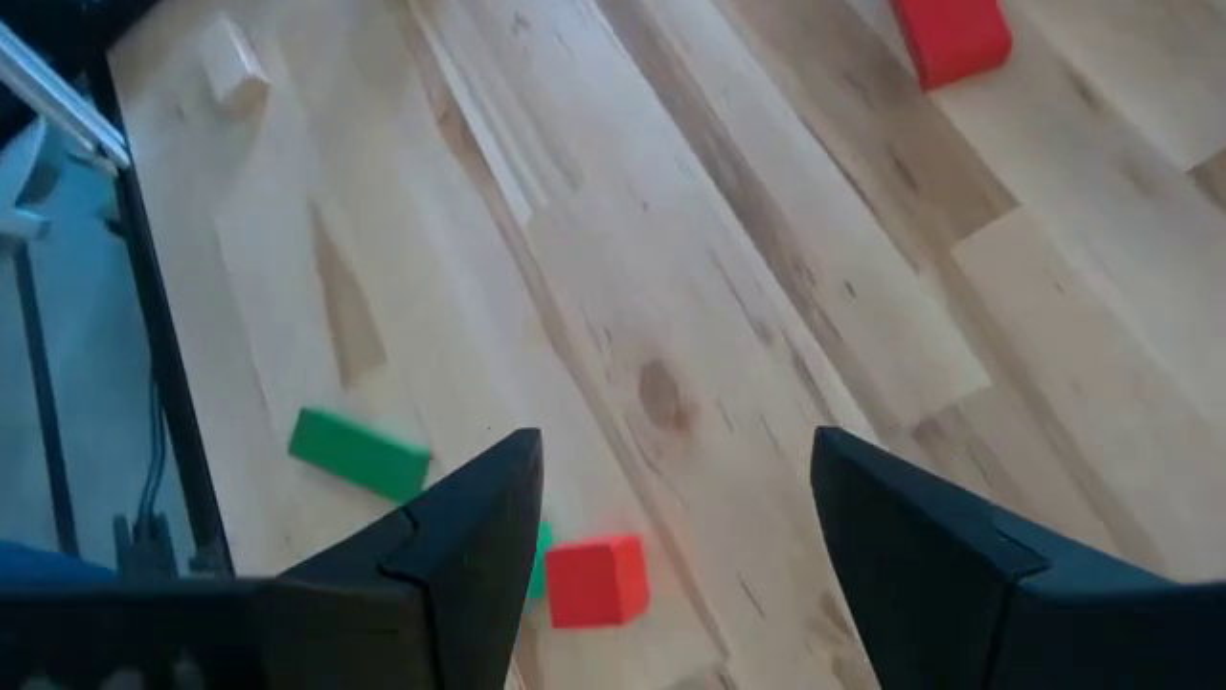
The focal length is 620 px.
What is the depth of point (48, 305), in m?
1.90
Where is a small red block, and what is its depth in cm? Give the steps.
Location: (598, 579)
Edge pixels: (547, 587), (646, 578)
Size in pixels = √((646 - 547)² + (587 - 578)²) = 99 px
Physical size ≈ 3.9 cm
Depth = focal length · physical size / size in pixels = 620 · 3.9 / 99 = 24.4 cm
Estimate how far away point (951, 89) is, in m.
0.24
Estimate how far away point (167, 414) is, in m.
0.36
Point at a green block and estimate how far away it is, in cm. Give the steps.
Location: (359, 451)
Edge pixels: (349, 481), (370, 427)
Size in pixels = √((370 - 349)² + (481 - 427)²) = 58 px
Physical size ≈ 2.7 cm
Depth = focal length · physical size / size in pixels = 620 · 2.7 / 58 = 28.9 cm
